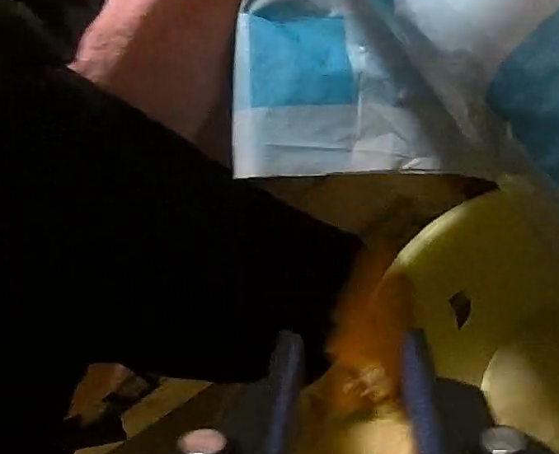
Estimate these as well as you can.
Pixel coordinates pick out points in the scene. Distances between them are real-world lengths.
measured distance pixel (x=184, y=145) to pixel (x=472, y=63): 19.3 centimeters
deeper of pixel (x=425, y=110) and pixel (x=529, y=21): Pixel (x=425, y=110)
pixel (x=87, y=66) depth from viewpoint: 24.0 centimeters
depth to pixel (x=230, y=27): 25.5 centimeters
camera-to-pixel (x=340, y=123) distance: 25.0 centimeters
camera range to pixel (x=472, y=63): 12.0 centimeters
estimated depth of pixel (x=184, y=145): 28.2 centimeters
